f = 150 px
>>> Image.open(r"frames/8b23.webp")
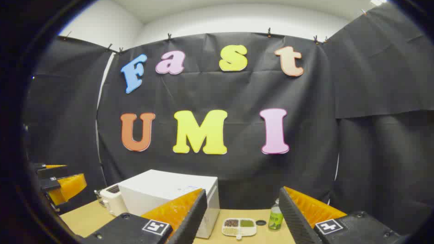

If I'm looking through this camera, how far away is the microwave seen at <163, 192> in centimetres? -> Roughly 49.3 centimeters.
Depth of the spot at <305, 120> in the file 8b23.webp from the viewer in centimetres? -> 80.6 centimeters.
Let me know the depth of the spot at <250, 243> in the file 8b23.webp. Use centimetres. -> I'd say 38.1 centimeters.
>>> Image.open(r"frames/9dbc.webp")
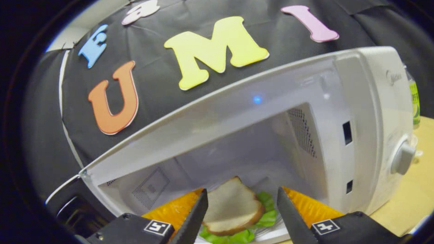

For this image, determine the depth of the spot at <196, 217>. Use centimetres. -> 9.6 centimeters, roughly.
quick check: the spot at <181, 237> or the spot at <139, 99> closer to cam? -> Closer: the spot at <181, 237>
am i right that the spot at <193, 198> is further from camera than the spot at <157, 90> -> no
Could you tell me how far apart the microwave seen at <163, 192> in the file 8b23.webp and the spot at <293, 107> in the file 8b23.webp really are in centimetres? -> ~86.9 centimeters
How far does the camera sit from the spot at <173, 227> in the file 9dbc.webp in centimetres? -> That's 6.8 centimeters.
